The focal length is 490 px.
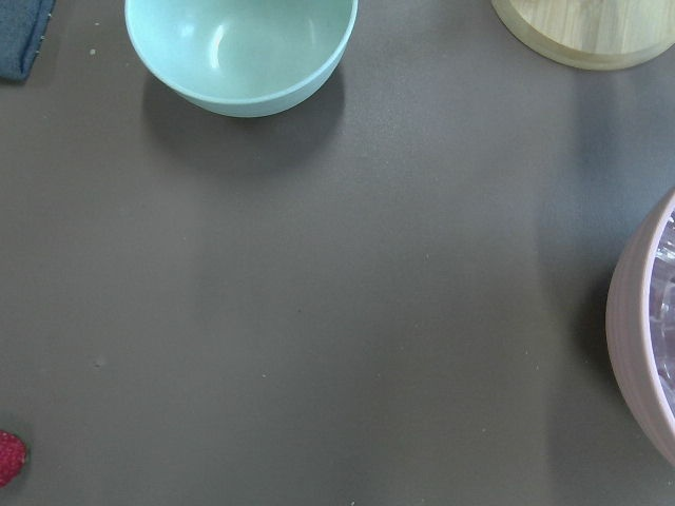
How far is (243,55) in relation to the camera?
0.333 metres

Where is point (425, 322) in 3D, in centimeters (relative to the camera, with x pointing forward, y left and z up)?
(30.2, -5.4, -4.4)

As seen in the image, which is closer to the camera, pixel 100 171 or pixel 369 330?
pixel 369 330

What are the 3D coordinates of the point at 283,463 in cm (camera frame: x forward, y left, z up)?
(28.7, 3.3, -12.5)

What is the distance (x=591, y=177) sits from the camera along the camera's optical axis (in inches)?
12.54

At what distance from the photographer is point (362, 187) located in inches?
12.58

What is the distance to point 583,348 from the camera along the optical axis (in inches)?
11.69

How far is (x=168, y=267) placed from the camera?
31.0 centimetres

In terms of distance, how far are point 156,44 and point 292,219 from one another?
134 mm

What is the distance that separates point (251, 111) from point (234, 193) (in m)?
0.058

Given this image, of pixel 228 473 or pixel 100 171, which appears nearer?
pixel 228 473

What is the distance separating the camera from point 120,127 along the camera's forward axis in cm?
32.9

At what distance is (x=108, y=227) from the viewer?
31.6 cm

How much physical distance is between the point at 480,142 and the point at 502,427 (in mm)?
180

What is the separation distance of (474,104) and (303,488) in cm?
26.7

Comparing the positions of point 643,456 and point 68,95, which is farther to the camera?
point 68,95

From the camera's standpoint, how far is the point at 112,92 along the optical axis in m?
0.334

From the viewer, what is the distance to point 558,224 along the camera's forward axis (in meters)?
0.313

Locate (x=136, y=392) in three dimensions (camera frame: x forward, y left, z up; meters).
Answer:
(0.295, 0.123, -0.086)

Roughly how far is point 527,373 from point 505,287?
0.054m

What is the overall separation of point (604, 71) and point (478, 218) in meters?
0.140
